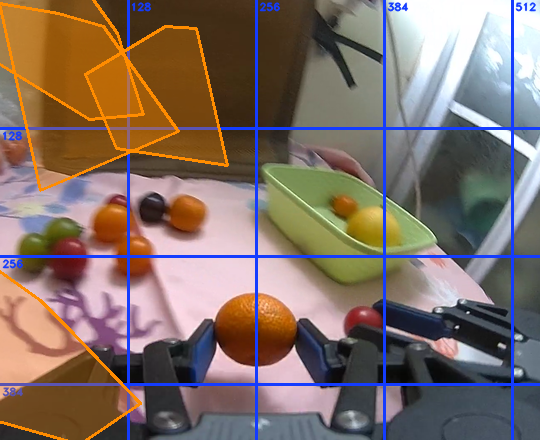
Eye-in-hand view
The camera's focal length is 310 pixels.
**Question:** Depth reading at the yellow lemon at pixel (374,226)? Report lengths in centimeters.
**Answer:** 29.9

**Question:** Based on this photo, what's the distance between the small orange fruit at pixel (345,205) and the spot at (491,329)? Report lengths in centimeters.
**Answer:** 27.6

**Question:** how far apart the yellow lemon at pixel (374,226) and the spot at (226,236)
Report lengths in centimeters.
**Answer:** 14.6

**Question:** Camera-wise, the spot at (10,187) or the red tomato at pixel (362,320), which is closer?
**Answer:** red tomato at pixel (362,320)

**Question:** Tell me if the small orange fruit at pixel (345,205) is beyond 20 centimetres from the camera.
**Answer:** Yes.

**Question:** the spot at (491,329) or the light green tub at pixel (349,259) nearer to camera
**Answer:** spot at (491,329)

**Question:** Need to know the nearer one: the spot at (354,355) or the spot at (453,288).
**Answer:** spot at (354,355)

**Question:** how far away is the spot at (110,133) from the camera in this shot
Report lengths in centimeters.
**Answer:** 37.2

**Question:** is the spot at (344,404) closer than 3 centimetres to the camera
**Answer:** No.

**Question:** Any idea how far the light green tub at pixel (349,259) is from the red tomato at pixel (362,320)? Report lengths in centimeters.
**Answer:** 10.1

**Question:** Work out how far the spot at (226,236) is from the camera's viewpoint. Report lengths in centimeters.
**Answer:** 29.2

